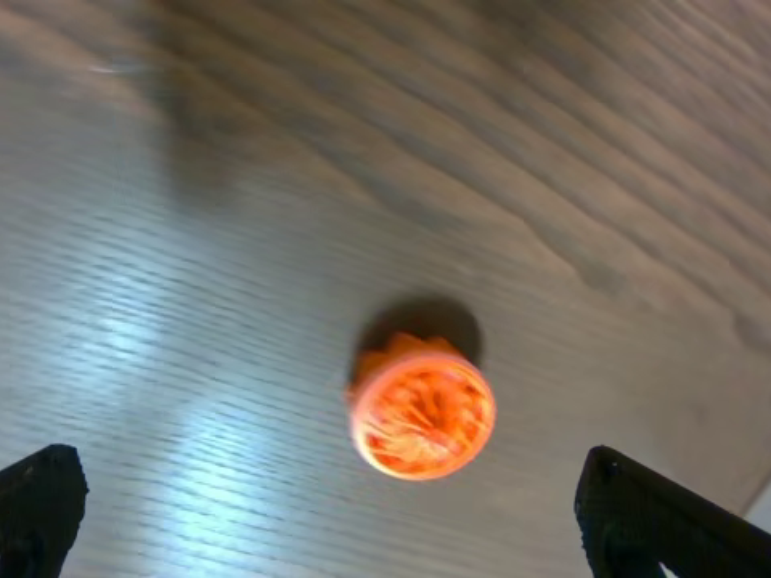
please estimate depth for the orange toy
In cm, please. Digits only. 18.7
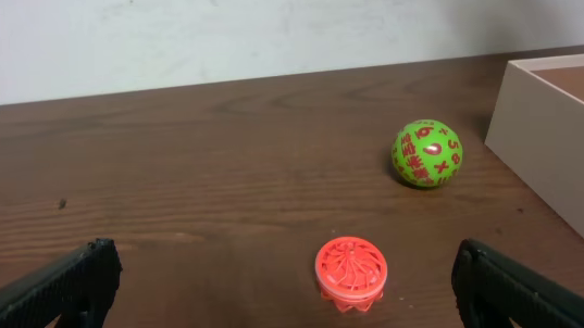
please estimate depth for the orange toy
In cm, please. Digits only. 26.0
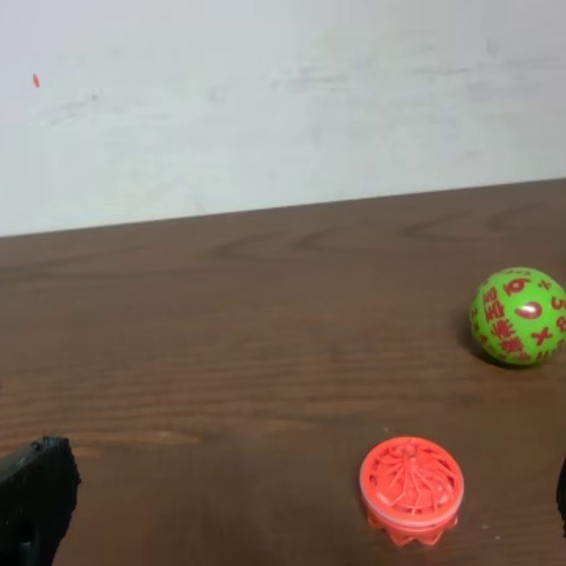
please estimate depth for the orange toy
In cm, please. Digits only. 26.0
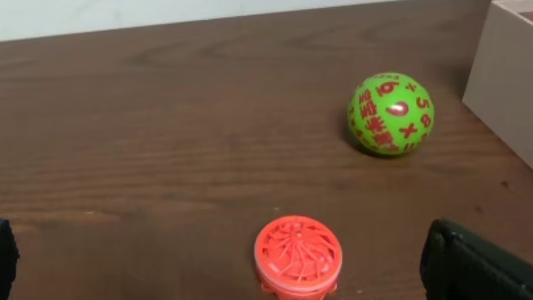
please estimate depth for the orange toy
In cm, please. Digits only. 25.9
